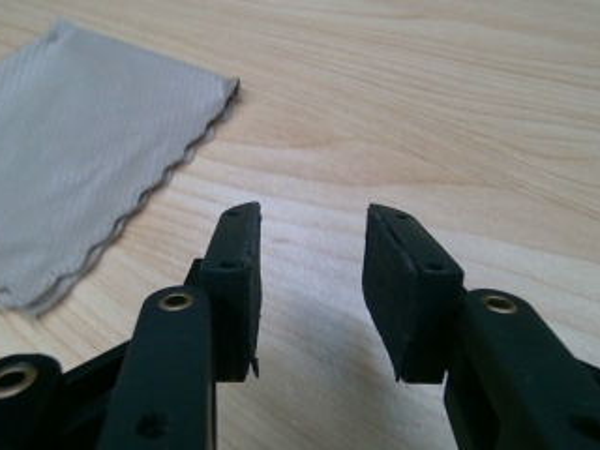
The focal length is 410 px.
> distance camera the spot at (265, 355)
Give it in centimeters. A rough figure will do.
12 cm
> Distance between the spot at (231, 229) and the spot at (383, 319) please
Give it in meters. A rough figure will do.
0.04 m
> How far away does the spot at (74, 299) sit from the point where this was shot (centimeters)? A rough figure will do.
13 cm
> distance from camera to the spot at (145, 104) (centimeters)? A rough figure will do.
18 cm
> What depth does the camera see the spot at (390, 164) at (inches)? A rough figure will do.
6 in
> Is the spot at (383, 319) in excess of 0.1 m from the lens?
No
